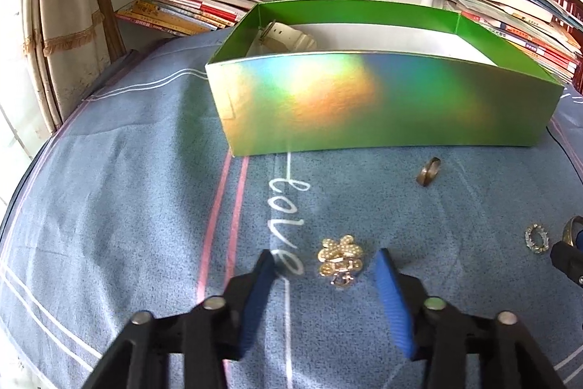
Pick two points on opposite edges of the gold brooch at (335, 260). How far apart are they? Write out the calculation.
True span ≈ 2.0 cm
Edge pixels: (320, 262), (362, 259)
Apparent span = √((362 - 320)² + (262 - 259)²) = 42 px
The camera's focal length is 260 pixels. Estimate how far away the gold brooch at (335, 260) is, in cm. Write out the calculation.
Distance = focal length × true span / apparent span = 260 × 2.0 / 42 = 12.4 cm
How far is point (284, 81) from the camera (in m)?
0.13
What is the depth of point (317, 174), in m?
0.16
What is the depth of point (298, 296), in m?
0.12
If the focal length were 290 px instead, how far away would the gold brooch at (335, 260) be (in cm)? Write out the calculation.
Distance = focal length × true span / apparent span = 290 × 2.0 / 42 = 13.8 cm
